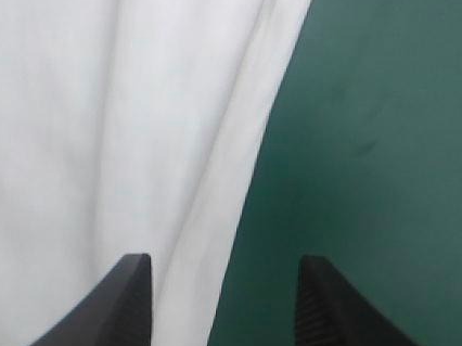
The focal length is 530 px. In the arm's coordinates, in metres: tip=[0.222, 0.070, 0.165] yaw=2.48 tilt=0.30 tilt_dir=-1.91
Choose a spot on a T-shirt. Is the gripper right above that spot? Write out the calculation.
T-shirt: pixel (35, 113)
Where the gripper would land: (242, 216)
Error right in the image ~ -0.080 m
Error up in the image ~ 0.038 m
Image right, in the arm's axes = (cos(yaw), sin(yaw)) = (cos(2.48), sin(2.48)) = (-0.789, 0.614)
Image up, in the arm's axes = (-sin(yaw), cos(yaw)) = (-0.614, -0.789)
Move = error right * image right + error up * image up = -0.080 * (-0.789, 0.614) + 0.038 * (-0.614, -0.789) = (0.040, -0.079) m
Goal = tip + move = (0.222, 0.070) + (0.040, -0.079) = (0.262, -0.009) m
Length of the move = sqrt(0.040**2 + (-0.079)**2) = 0.089 m
Lined up (within 0.02 m)? 0.089 >= 0.02, so no
